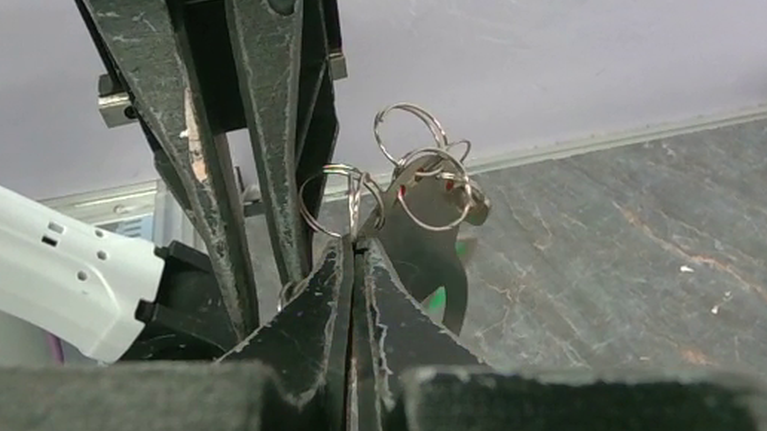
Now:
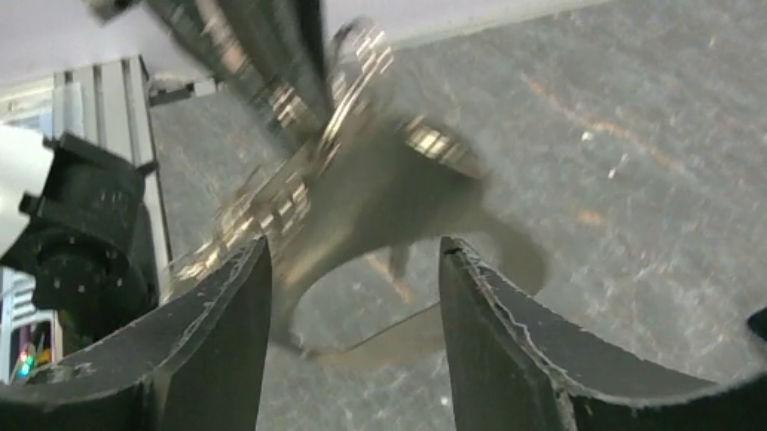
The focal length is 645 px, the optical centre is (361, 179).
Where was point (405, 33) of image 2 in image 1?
[491, 156]
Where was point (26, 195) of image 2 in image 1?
[141, 302]
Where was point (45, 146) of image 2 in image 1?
[156, 254]
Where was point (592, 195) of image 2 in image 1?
[695, 332]
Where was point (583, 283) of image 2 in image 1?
hidden
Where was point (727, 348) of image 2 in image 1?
out of view
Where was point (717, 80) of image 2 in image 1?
out of view
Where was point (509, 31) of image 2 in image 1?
[598, 158]
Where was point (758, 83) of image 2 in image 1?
out of view
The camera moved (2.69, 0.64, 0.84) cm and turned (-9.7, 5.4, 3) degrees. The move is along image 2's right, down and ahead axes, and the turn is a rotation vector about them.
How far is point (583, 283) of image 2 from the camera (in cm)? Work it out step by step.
Match in image 1: hidden, so can't triangulate
Depth ≈ 48.5 cm
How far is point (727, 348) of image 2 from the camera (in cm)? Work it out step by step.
Match in image 1: out of view, so can't triangulate
Depth ≈ 44.4 cm
